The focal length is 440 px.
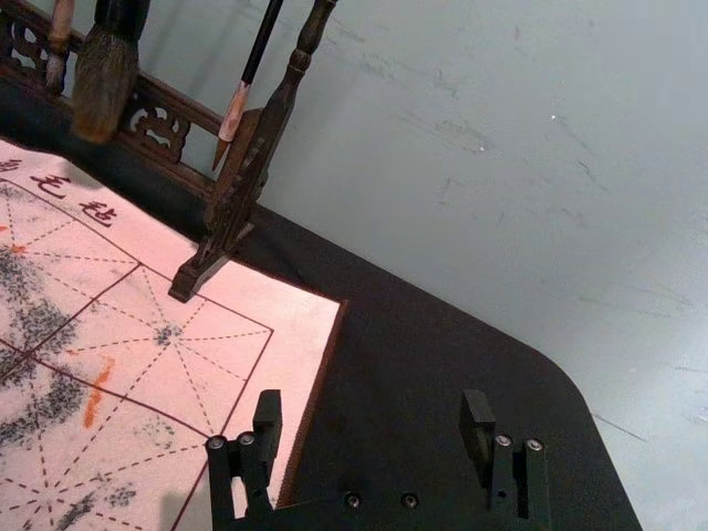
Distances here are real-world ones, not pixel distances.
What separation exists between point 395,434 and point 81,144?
1.121 ft

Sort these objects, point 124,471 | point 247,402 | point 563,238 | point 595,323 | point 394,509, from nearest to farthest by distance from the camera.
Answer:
point 394,509 → point 124,471 → point 247,402 → point 563,238 → point 595,323

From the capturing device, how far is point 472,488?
0.273 meters

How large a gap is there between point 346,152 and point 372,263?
11.5 cm

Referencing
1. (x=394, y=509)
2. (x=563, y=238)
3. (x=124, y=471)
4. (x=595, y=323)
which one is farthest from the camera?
(x=595, y=323)

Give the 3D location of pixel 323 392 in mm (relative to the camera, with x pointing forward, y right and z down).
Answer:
(280, -18, 81)

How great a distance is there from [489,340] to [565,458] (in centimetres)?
12.6

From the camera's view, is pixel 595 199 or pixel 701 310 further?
pixel 701 310

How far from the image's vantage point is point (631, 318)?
1.478 ft

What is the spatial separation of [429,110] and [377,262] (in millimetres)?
158

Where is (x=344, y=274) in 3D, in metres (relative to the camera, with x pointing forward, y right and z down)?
(0.402, -0.006, 0.008)

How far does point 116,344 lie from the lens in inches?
9.25

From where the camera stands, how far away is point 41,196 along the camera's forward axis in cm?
28.5

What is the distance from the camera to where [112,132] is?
0.282 metres

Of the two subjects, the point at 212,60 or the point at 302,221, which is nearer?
the point at 212,60

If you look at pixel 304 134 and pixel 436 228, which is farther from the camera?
pixel 436 228

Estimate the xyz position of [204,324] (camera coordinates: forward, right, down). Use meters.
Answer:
(0.279, -0.094, 0.038)

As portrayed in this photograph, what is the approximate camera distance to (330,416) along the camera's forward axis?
0.267 metres

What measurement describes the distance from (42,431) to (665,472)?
0.668 meters

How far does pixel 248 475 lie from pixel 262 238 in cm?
28.0

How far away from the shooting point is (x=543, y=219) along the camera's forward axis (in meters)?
0.412

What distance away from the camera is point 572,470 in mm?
336

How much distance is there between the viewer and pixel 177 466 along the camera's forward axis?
0.201 meters
